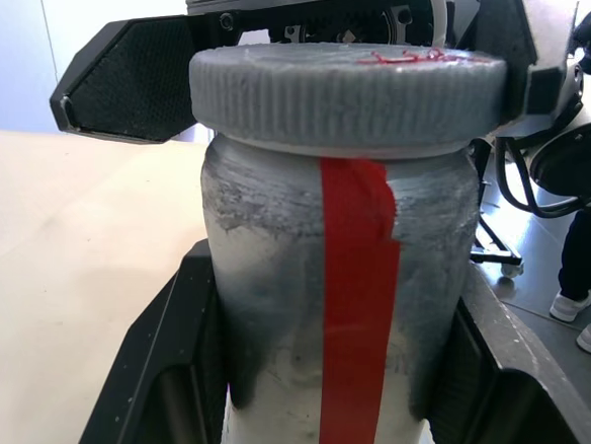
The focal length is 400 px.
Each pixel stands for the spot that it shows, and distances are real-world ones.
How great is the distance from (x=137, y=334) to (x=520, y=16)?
0.260 feet

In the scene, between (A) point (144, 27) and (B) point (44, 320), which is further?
(B) point (44, 320)

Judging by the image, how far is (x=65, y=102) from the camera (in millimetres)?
70

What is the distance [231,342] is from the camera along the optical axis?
71mm

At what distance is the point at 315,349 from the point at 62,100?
61mm

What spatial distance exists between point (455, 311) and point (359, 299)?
20 millimetres

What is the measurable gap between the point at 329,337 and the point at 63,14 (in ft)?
3.290

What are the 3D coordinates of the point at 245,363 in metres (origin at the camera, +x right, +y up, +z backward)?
(-0.009, -0.025, -0.070)

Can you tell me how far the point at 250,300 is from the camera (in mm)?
63

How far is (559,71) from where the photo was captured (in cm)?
5.8

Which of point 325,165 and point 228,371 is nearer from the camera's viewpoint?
point 325,165

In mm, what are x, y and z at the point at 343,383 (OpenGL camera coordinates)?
(8, -26, -64)

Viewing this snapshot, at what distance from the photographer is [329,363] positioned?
0.206ft

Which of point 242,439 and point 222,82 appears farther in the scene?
point 242,439

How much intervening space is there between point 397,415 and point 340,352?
1.9 centimetres

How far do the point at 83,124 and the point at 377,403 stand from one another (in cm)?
7.4

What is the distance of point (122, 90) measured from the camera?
7.6 cm

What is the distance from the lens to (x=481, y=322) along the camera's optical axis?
0.064 meters

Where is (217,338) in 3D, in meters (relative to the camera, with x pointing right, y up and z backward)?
(-0.014, -0.020, -0.070)

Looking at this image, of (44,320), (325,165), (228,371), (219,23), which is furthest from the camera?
(44,320)

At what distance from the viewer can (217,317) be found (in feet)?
0.231

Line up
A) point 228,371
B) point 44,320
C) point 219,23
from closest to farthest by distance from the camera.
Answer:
point 228,371
point 219,23
point 44,320

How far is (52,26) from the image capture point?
0.793 metres
